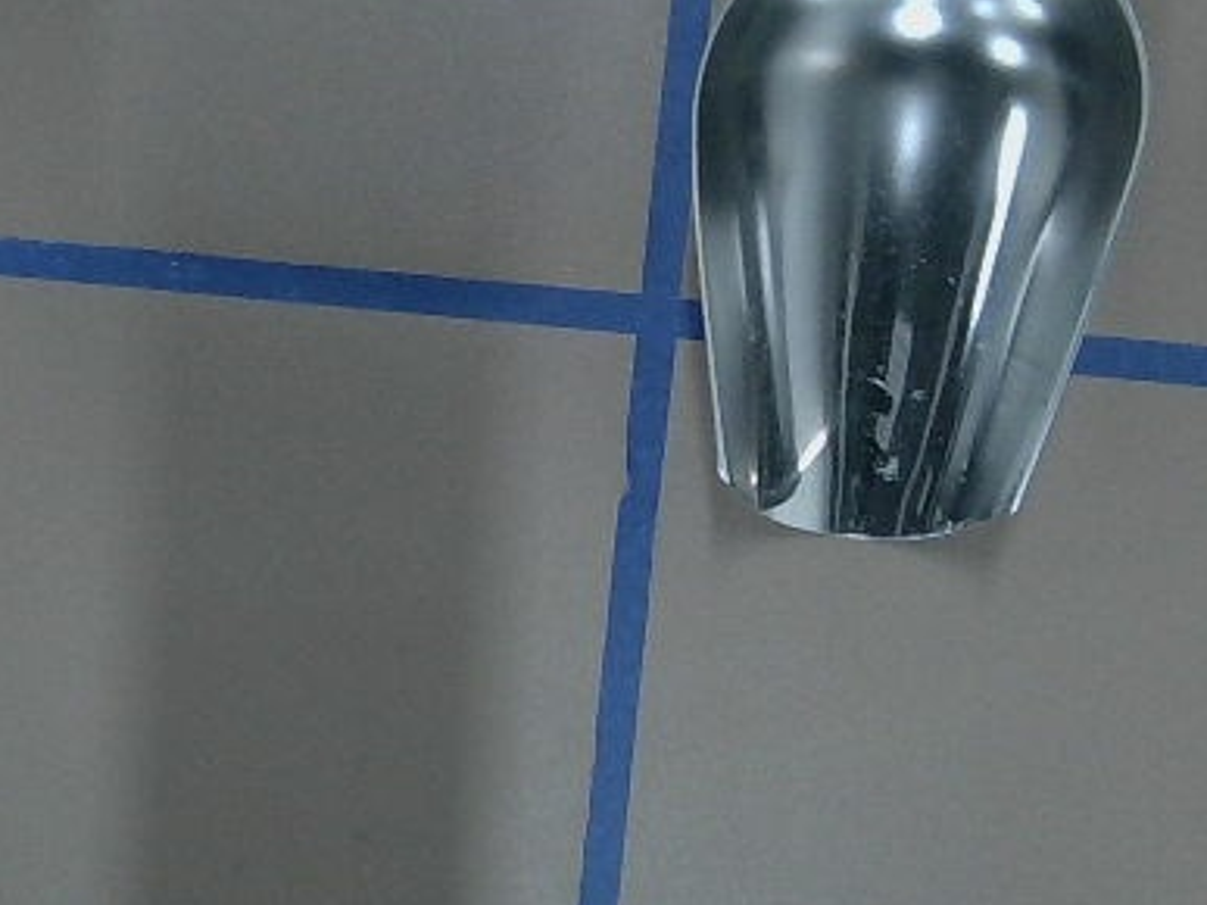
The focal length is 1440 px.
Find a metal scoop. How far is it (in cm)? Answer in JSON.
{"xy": [918, 129], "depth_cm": 31.1}
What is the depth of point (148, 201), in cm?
36.4
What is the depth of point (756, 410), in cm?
33.2
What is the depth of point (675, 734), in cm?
35.9
